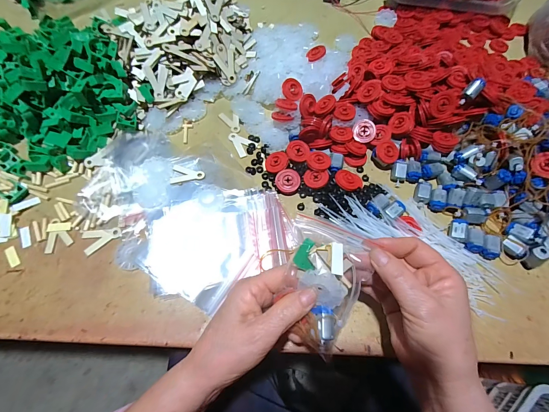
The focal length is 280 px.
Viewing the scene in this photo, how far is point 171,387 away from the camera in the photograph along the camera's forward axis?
8.66 inches

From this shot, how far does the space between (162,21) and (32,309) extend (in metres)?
0.412

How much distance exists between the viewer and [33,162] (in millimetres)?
384

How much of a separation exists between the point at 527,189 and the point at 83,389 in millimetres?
1193

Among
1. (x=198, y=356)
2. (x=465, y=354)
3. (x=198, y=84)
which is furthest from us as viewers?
(x=198, y=84)

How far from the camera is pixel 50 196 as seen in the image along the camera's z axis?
0.371 meters

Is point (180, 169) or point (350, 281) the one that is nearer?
point (350, 281)

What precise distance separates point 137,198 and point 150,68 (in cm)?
19.8

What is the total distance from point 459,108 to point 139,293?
47.4 centimetres

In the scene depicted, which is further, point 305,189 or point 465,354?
point 305,189

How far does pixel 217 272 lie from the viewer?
0.327 metres

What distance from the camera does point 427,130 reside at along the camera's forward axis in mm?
384

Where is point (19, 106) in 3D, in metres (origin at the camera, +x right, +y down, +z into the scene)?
(-0.328, -0.127, 0.376)

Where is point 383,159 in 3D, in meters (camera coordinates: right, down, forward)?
(0.149, -0.062, 0.376)

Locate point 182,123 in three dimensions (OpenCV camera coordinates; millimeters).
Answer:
(-135, -121, 423)

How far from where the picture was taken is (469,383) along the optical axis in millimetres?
190

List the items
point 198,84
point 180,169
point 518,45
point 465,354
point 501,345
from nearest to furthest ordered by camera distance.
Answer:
point 465,354 < point 501,345 < point 180,169 < point 198,84 < point 518,45

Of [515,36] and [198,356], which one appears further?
[515,36]

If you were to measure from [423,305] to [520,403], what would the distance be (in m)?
0.722

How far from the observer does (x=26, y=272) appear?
330 mm

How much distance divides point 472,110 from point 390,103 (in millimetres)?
105

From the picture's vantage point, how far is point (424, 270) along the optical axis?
0.233 m

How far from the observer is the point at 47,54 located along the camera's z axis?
38.1 cm
